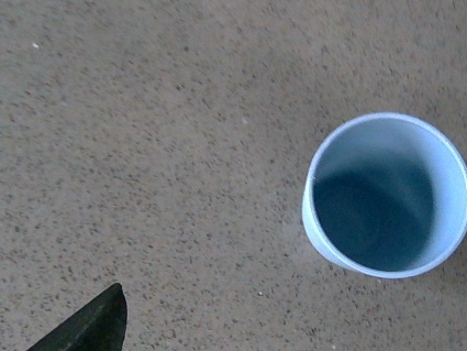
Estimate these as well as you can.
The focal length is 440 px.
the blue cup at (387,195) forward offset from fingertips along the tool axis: 179 mm.
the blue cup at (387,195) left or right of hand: Right.
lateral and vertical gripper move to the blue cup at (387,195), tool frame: Right 74 mm and down 69 mm.
